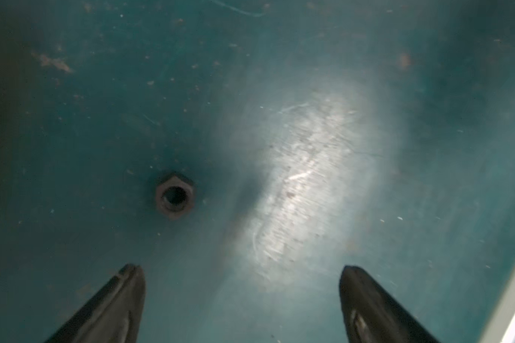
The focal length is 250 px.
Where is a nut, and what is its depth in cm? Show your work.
Location: (175, 191)
Edges: (158, 211), (191, 182)
Size in the image = √((191 - 158)² + (211 - 182)²) = 44 px
Actual size ≈ 2.0 cm
Distance = focal length · actual size / size in the image = 250 · 2.0 / 44 = 11.4 cm
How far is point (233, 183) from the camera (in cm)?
12.8
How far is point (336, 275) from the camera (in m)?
0.147
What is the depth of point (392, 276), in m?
0.154
